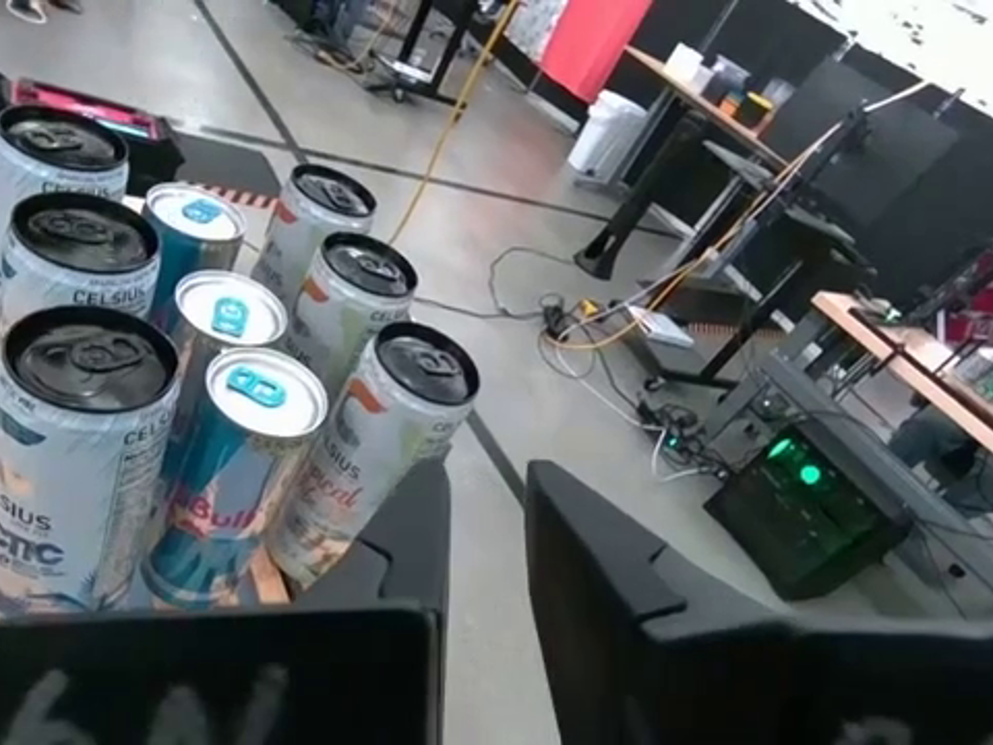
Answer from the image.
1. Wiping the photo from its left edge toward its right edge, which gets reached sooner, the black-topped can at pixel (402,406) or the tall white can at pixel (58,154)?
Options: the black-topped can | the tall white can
the tall white can
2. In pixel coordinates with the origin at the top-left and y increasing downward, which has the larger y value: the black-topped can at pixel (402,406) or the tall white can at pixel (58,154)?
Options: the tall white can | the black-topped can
the black-topped can
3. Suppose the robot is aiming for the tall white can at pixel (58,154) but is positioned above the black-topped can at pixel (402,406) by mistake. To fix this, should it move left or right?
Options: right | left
left
